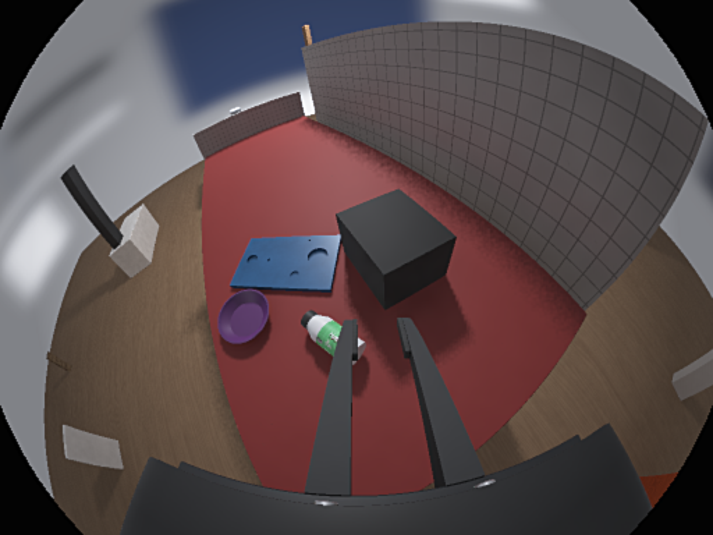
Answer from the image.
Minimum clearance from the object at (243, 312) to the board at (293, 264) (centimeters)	1.5
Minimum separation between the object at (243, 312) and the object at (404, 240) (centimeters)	16.9
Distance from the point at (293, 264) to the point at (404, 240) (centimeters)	22.7
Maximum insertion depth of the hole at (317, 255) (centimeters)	0.7
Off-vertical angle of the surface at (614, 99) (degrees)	0
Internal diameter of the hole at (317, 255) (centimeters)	4.1
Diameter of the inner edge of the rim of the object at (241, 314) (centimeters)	10.2
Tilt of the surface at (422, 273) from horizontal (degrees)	90
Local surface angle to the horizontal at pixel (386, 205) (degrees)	0
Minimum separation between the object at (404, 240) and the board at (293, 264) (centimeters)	1.0
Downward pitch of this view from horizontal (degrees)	51
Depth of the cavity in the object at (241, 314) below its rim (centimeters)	1.6
